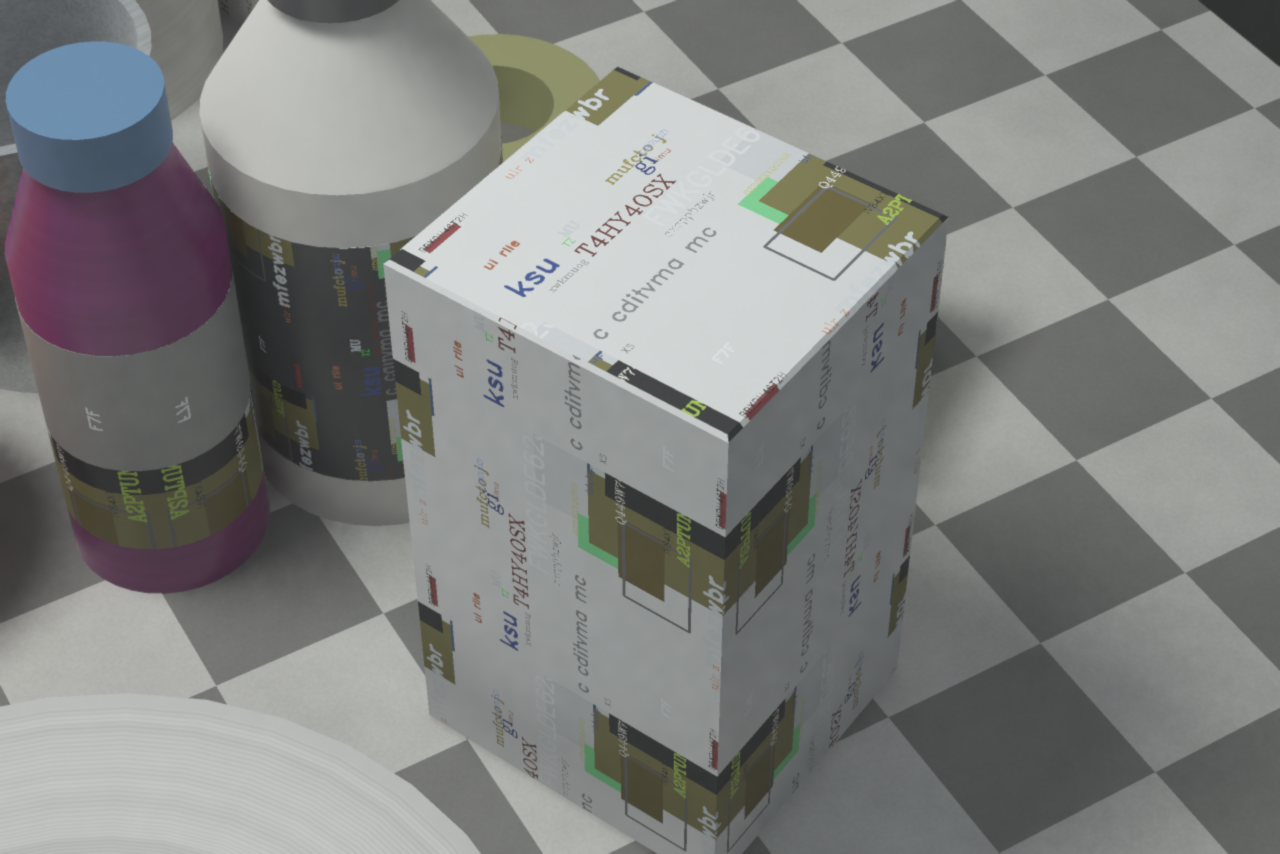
From the camera, how far is the bottle at (132, 325)? Answer in a sentence. -> The bottle at (132, 325) sits about 19.6 inches away.
What is the depth value of the box at (663, 457)? Answer in a sentence. -> That's 16.7 inches.
What is the direct line distance between the spot at pixel (7, 704) and the bottle at (132, 325)? Answer in a sentence. -> My estimate is 3.7 inches.
Estimate the distance that separates the spot at pixel (123, 556) and the box at (663, 457). Answer in a sentence. -> I get 6.8 inches.
